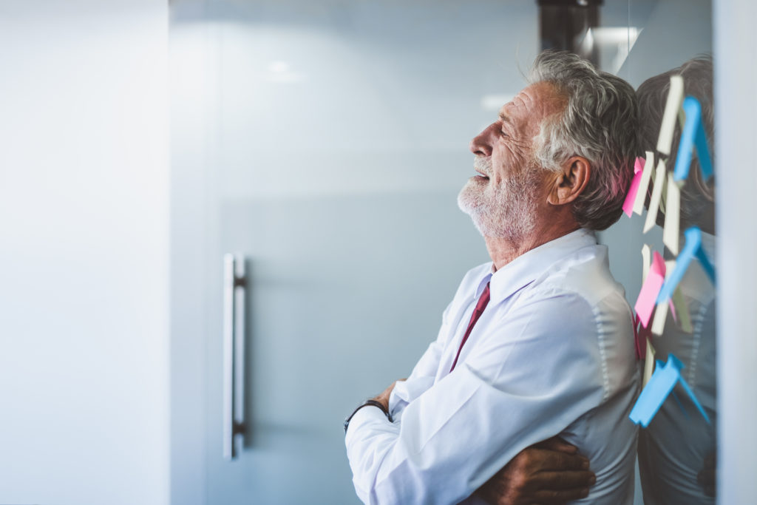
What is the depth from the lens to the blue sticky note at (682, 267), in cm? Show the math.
Opposite edges: (693, 227), (661, 303)
True size across the view: about 9.9 cm
Size in the image = sqrt((693 - 661)^2 + (303 - 227)^2) = 82 px
Focal length: about 530 px
Depth = focal length * true size / size in the image = 530 * 9.9 / 82 = 64.0 cm
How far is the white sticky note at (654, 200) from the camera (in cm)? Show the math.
Opposite edges: (660, 159), (646, 233)
True size across the view: about 11.0 cm
Size in the image = sqrt((660 - 646)^2 + (233 - 159)^2) = 75 px
Depth = focal length * true size / size in the image = 530 * 11.0 / 75 = 77.7 cm
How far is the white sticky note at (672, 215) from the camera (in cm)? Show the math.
Opposite edges: (672, 173), (671, 253)
True size across the view: about 10.2 cm
Size in the image = sqrt((672 - 671)^2 + (253 - 173)^2) = 80 px
Depth = focal length * true size / size in the image = 530 * 10.2 / 80 = 67.6 cm
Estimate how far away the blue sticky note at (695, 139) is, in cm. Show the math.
Opposite edges: (686, 97), (686, 179)
True size across the view: about 9.5 cm
Size in the image = 179 - 97 = 82 px
Depth = focal length * true size / size in the image = 530 * 9.5 / 82 = 61.4 cm
